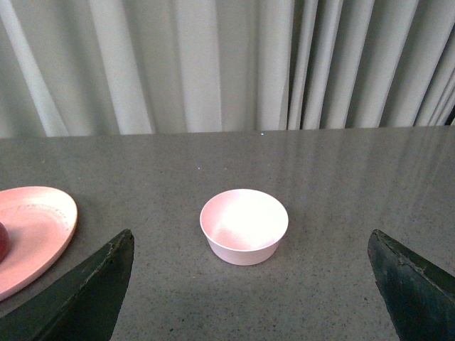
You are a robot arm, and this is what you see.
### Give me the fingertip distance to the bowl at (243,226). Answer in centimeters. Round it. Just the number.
34

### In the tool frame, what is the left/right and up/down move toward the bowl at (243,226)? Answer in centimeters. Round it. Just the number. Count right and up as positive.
1, -21

